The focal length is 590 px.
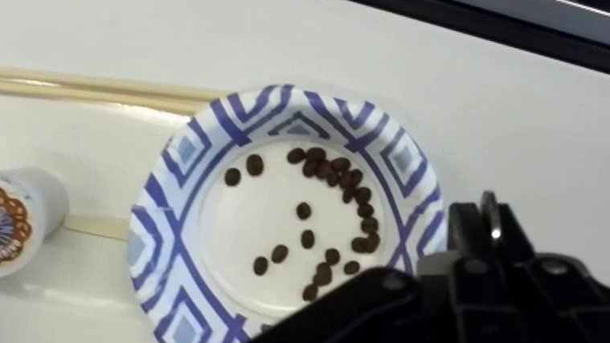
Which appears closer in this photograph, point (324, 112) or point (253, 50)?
point (324, 112)

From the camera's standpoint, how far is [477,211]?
15.6cm

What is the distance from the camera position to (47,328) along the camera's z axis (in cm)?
32.4

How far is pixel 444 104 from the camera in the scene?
1.008 ft

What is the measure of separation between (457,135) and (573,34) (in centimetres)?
11.0

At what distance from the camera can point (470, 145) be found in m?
0.311

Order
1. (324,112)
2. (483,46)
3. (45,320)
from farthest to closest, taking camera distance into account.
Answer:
(45,320) → (483,46) → (324,112)

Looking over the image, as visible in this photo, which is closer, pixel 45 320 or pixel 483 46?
pixel 483 46

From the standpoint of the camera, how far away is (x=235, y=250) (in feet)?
1.033

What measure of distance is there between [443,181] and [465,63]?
0.065m

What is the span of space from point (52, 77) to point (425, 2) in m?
0.206

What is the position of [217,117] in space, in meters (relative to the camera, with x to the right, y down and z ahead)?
(-0.038, -0.024, 0.270)

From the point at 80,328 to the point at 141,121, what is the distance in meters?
0.114

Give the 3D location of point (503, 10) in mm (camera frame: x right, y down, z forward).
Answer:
(119, -97, 345)

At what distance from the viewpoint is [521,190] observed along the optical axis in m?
0.316

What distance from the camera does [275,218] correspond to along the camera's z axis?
315mm

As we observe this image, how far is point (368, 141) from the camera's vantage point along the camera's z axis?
0.939 feet

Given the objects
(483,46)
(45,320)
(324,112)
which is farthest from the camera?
(45,320)

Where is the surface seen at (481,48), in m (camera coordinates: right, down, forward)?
(0.092, -0.065, 0.302)

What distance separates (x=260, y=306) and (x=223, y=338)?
0.098ft

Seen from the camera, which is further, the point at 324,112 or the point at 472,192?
the point at 472,192

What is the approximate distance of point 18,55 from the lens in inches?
12.00

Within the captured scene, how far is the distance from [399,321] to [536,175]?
0.752 feet
